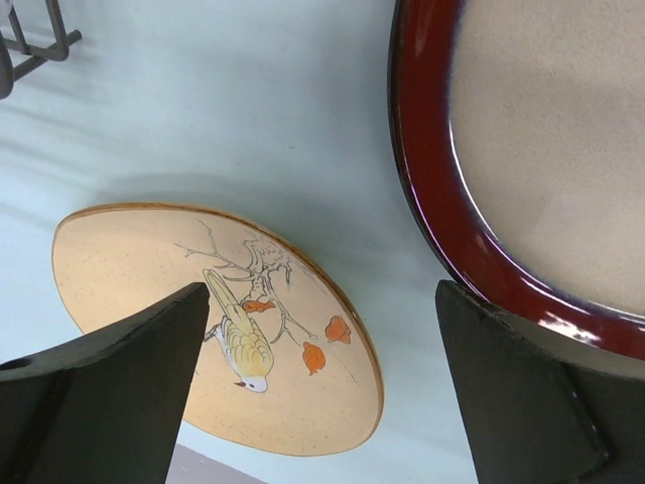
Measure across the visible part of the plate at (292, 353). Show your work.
Physical size ≈ 19.5 cm
Edge pixels: (94, 207), (363, 441)
Apparent size = √((363 − 94)² + (441 − 207)²) = 357 px
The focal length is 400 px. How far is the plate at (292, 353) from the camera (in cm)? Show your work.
Distance from the camera = focal length × physical size ÷ apparent size = 400 × 19.5 ÷ 357 = 21.8 cm
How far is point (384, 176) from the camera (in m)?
0.153
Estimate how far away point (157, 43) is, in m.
0.150
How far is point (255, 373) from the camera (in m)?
0.253
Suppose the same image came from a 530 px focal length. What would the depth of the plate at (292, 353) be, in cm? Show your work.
Distance from the camera = focal length × physical size ÷ apparent size = 530 × 19.5 ÷ 357 = 28.9 cm
